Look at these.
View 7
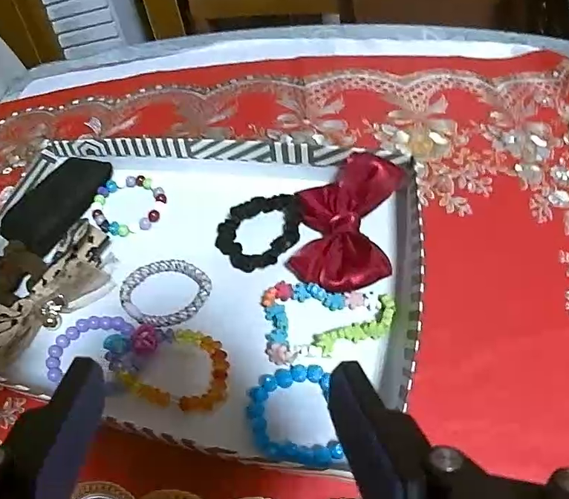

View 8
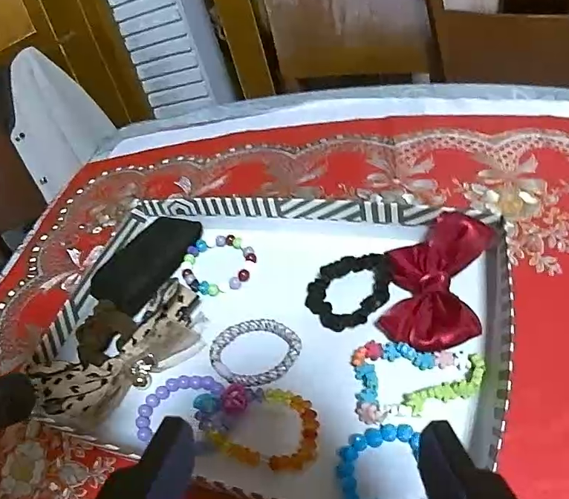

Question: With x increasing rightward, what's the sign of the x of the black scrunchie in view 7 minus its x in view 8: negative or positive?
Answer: Negative.

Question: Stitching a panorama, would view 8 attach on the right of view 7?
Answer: No.

